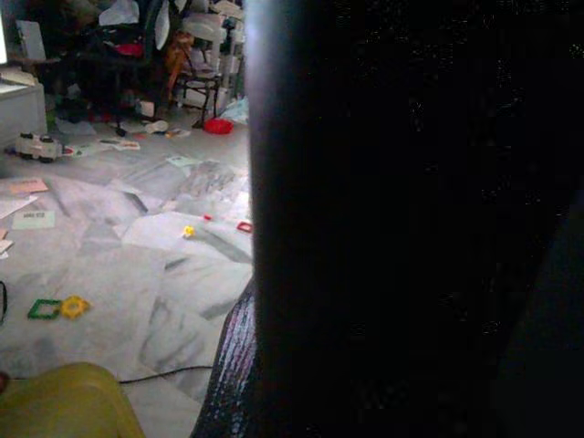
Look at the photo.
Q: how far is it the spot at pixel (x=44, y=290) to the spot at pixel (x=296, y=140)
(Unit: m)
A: That's roughly 1.332 meters.
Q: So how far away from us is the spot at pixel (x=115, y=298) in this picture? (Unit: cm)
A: That's 116.2 centimeters.
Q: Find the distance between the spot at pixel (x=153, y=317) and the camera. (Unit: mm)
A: The spot at pixel (x=153, y=317) sits about 1133 millimeters away.
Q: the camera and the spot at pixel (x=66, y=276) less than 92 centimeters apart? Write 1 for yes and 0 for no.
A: 0
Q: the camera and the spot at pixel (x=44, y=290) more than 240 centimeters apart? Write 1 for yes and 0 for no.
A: 0
